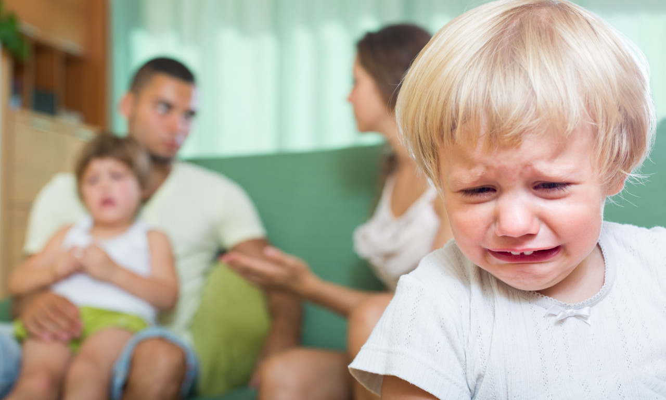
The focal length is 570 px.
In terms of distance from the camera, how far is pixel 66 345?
1223 mm

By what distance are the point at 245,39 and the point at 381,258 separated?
2529 mm

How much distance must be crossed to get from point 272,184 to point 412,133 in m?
1.12

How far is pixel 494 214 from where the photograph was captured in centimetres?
51

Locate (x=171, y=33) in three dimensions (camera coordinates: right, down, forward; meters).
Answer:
(-1.01, -1.04, 3.55)

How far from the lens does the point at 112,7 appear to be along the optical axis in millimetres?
3641

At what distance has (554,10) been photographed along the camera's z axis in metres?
0.54

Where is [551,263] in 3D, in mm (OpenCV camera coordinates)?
(203, 59, 527)

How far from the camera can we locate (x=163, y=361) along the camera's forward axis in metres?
1.12

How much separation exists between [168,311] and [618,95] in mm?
1214

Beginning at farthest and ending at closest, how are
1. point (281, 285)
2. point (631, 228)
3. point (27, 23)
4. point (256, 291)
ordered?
point (27, 23) → point (256, 291) → point (281, 285) → point (631, 228)

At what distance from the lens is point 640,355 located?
56 cm

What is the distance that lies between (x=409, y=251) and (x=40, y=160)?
8.94ft

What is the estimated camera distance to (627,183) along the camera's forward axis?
74 cm

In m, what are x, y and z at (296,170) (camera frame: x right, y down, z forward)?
(-0.10, -0.09, 1.62)

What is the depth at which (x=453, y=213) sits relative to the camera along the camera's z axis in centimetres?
54

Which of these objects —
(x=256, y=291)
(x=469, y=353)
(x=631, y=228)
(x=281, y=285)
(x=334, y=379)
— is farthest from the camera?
(x=256, y=291)

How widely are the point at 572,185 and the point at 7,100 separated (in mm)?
3150

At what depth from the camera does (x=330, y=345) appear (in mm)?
1456

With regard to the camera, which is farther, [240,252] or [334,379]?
[240,252]

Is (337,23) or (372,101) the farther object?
(337,23)

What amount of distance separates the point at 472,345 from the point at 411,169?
2.45 feet

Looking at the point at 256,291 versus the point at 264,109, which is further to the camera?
the point at 264,109
